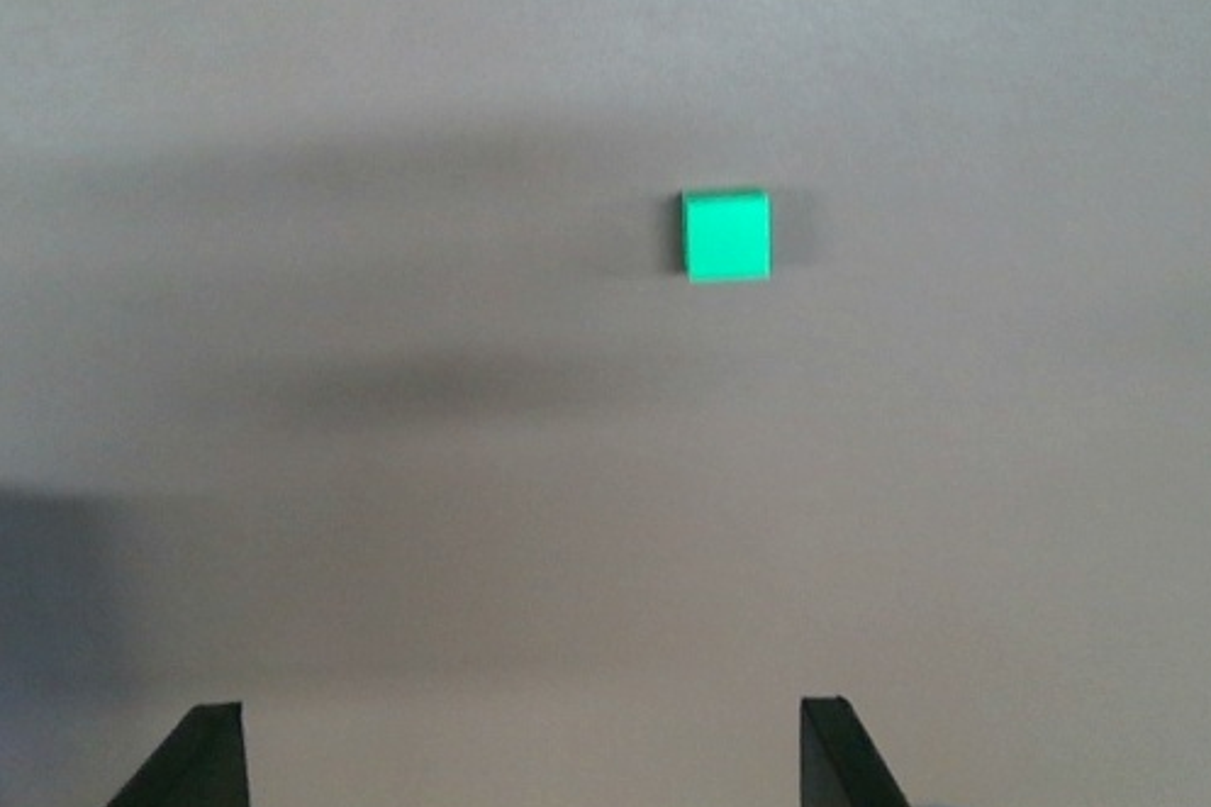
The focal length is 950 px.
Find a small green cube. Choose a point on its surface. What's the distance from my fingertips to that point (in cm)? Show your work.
Where the fingertips would meet: pixel (523, 715), depth ≈ 16.4 cm
Small green cube: pixel (729, 235), depth ≈ 40.6 cm
Ahead = object depth - fingertip depth = 40.6 - 16.4 = 24.2 cm
Right of the fingertips ≈ 7.3 cm
Down from the fingertips ≈ -11.8 cm
Straight-line distance = √(ahead² + right² + down²) = √(24.2² + 7.3² + (-11.8)²) = 27.9 cm
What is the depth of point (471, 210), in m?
0.436
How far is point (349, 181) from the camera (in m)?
0.434
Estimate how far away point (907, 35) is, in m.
0.403
